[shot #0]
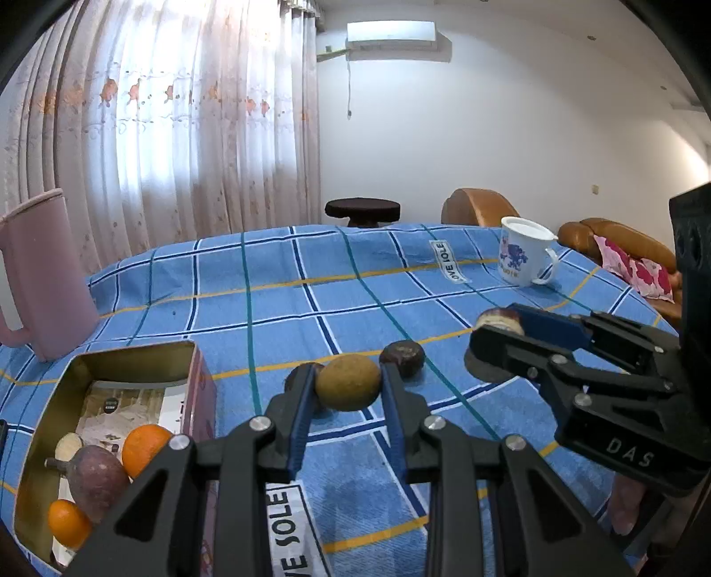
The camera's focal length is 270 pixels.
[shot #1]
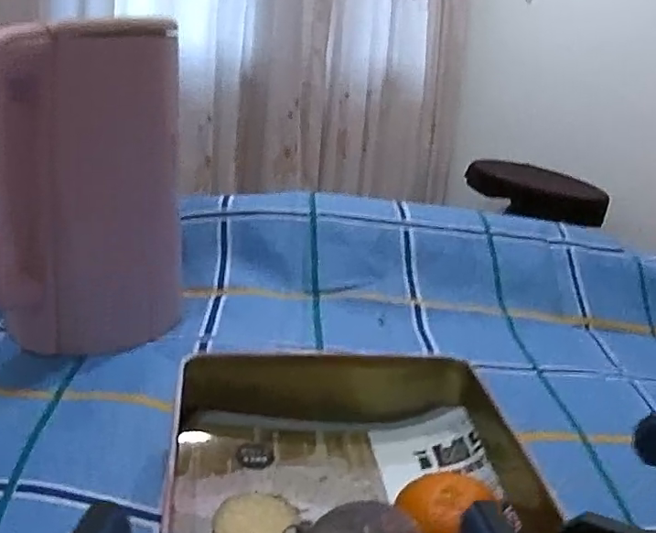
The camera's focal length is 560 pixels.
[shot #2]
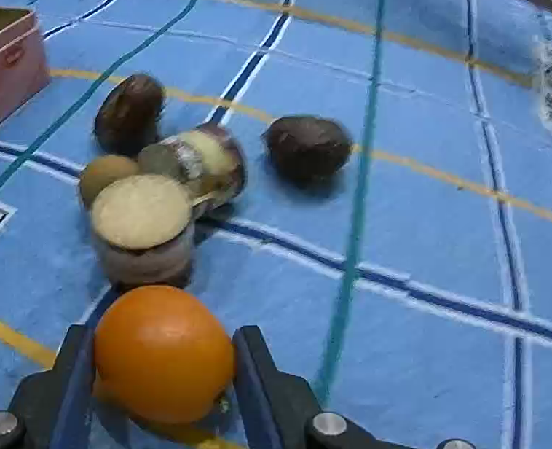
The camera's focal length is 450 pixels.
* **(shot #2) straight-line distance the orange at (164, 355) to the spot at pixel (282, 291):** 0.06 meters
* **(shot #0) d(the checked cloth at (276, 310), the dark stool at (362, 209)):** 1.81 meters
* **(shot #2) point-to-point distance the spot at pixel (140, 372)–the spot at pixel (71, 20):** 0.31 meters
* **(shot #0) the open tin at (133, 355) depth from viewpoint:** 0.18 meters
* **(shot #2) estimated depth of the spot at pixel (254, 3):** 0.34 meters
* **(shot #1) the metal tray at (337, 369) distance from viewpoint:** 0.28 meters
